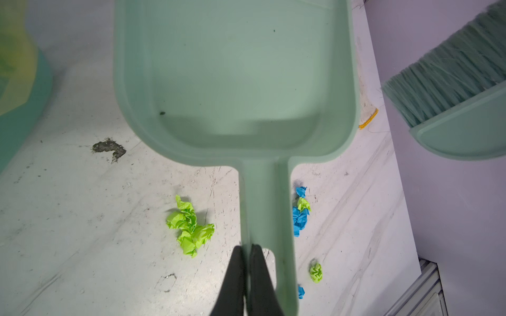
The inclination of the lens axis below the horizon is 64 deg.
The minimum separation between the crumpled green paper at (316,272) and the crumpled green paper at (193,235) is 19.7 cm.
